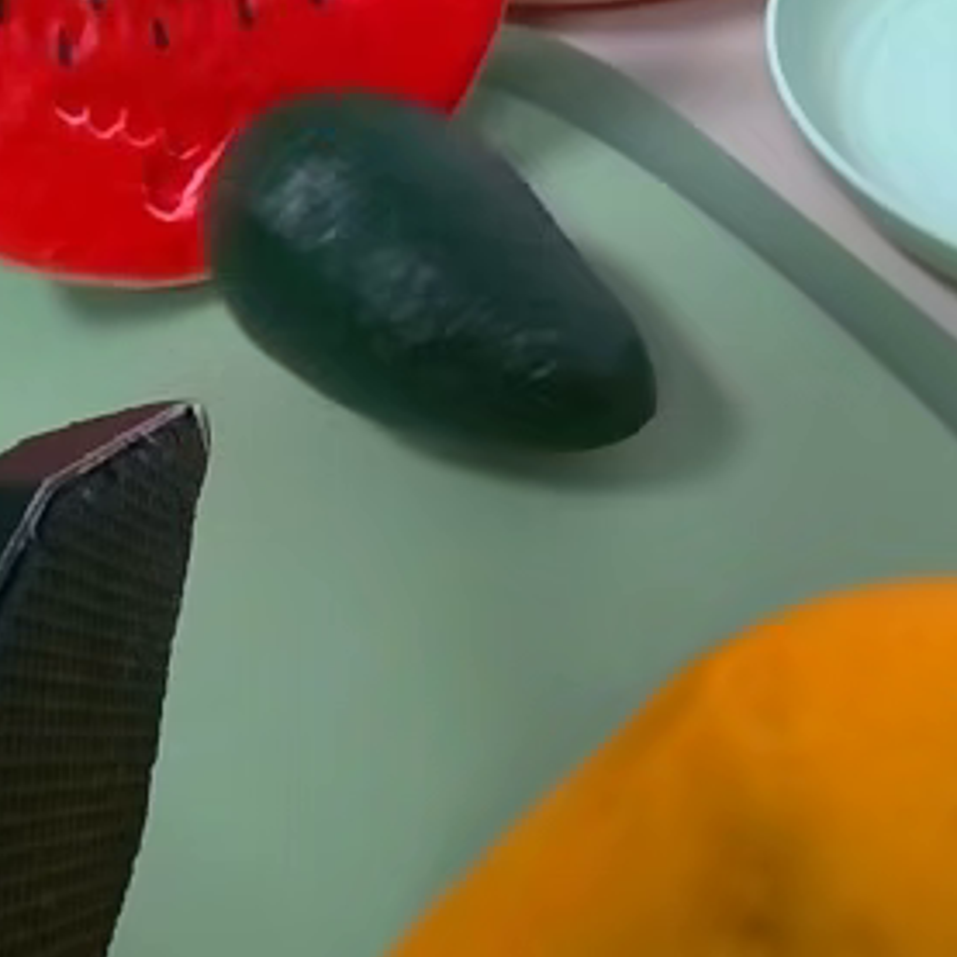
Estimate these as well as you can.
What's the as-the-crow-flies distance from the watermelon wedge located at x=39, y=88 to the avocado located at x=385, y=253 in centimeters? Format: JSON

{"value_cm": 8.9}

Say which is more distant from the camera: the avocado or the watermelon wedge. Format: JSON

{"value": "watermelon wedge"}

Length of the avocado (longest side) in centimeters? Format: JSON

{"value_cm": 8.5}

